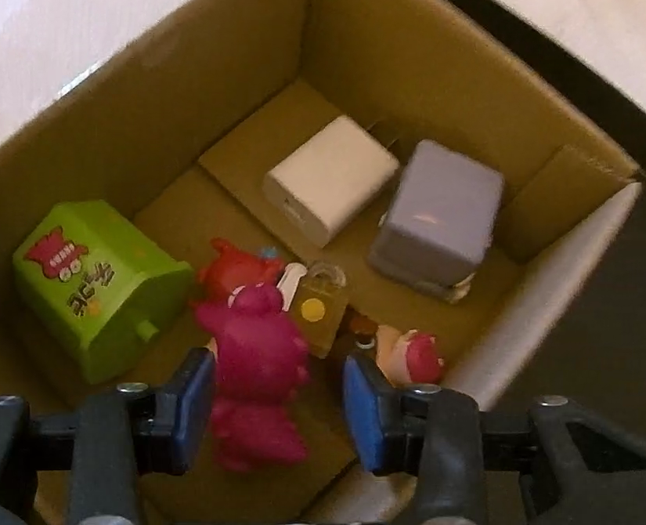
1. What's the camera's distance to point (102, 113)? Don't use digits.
nineteen centimetres
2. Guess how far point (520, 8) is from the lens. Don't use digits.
thirty-three centimetres
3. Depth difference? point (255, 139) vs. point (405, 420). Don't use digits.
seventeen centimetres
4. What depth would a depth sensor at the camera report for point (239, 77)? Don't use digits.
twenty-four centimetres
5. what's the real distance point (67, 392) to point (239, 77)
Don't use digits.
sixteen centimetres
